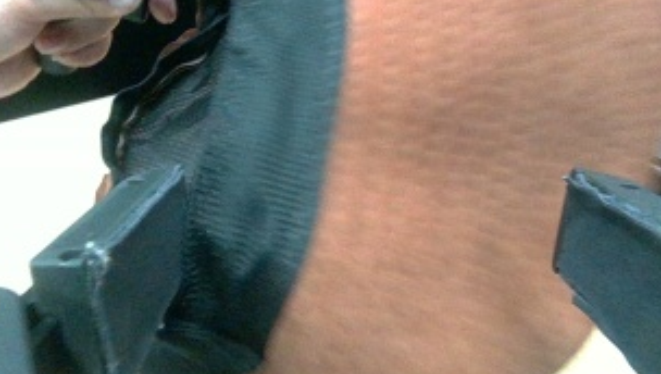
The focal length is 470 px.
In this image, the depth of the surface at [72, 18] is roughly 232 millimeters.
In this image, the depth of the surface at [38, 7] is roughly 216 millimeters.
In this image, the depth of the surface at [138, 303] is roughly 78 millimeters.
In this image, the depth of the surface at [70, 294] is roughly 65 millimeters.
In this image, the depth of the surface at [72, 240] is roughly 69 millimeters.
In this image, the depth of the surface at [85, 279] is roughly 64 millimeters.
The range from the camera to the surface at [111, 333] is 69 millimeters.
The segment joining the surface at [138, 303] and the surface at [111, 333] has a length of 9 millimeters.
